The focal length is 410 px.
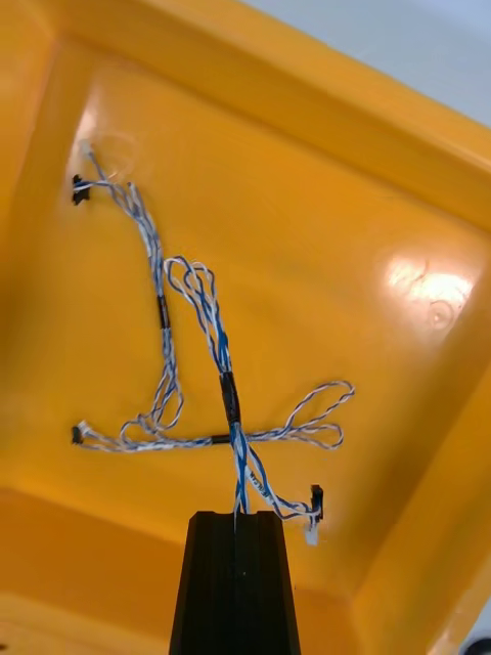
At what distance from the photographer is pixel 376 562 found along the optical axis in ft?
0.919

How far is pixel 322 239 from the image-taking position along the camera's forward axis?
234 mm

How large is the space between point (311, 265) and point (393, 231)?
5.1 cm

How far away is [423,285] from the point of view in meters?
0.241

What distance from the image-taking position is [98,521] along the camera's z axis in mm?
267

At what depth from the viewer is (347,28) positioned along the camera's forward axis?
213 mm

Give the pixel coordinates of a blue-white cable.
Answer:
(228,394)

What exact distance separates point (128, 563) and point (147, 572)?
0.013 m

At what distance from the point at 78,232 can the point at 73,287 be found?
3.1 cm

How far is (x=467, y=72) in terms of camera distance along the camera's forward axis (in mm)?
219

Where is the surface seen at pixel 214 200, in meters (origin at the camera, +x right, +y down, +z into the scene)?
(-0.013, -0.072, 0.227)

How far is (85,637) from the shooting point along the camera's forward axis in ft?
0.695

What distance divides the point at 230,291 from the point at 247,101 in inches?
3.92

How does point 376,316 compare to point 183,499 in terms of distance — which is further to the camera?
point 183,499

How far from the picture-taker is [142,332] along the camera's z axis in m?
0.242

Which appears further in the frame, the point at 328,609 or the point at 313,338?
the point at 328,609

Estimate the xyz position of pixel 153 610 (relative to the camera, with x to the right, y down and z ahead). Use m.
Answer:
(-0.047, 0.162, 0.228)

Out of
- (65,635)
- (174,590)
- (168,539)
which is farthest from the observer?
(168,539)
